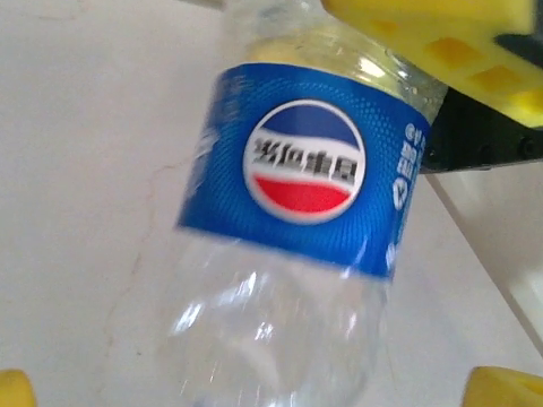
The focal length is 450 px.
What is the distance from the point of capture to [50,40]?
0.369m

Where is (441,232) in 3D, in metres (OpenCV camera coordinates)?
(0.232, 0.040, 0.623)

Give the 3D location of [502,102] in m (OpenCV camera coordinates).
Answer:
(0.051, -0.022, 0.103)

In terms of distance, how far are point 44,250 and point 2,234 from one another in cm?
2.6

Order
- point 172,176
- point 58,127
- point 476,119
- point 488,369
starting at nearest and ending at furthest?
point 488,369, point 476,119, point 58,127, point 172,176

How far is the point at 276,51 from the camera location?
4.24 inches

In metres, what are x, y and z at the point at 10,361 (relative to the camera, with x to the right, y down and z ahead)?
(-0.141, 0.085, 0.226)

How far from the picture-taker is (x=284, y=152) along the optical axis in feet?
0.335

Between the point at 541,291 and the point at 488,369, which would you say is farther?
the point at 541,291

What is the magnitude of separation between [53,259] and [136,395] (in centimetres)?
9.9

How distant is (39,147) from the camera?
1.010ft

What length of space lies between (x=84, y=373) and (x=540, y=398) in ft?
0.783

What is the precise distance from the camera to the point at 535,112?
0.338ft

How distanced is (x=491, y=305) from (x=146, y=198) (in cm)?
48.3

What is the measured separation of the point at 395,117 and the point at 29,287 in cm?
23.7

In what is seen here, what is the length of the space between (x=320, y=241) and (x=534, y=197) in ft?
2.176

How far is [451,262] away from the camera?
59.4 cm

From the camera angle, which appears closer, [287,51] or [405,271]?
[287,51]

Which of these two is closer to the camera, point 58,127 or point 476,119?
point 476,119

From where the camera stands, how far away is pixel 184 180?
379 millimetres

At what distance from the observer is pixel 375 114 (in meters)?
0.105

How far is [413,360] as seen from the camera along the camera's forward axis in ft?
1.432

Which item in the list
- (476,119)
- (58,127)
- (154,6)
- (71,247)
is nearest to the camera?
(476,119)
